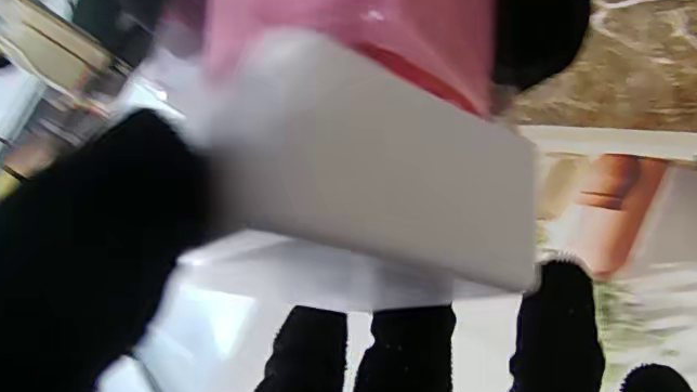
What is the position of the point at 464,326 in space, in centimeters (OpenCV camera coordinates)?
(15.6, 17.4, 77.7)

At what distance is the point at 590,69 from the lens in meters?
0.547

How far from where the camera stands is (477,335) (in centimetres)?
75.6

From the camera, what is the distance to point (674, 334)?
1.886ft

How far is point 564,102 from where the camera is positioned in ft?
2.071

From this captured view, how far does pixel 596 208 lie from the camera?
707mm

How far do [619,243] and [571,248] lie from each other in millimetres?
59

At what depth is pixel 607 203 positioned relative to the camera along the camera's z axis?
0.700 m

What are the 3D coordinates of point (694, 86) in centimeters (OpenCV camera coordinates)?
(29.1, -9.2, 49.7)

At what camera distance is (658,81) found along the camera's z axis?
514mm

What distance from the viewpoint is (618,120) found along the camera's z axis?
23.93 inches

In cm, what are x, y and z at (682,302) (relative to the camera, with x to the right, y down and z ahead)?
(33.6, 10.8, 58.3)

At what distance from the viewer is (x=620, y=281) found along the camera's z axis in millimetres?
641
